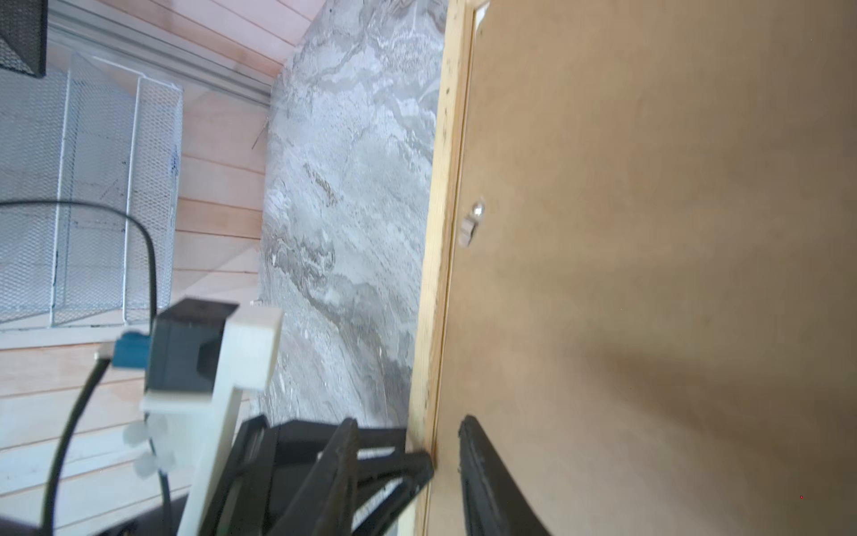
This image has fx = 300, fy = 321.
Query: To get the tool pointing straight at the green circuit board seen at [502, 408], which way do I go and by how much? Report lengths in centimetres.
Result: No green circuit board in view.
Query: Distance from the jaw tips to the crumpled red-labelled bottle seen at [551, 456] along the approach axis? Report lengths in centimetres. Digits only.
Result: Crumpled red-labelled bottle not found.
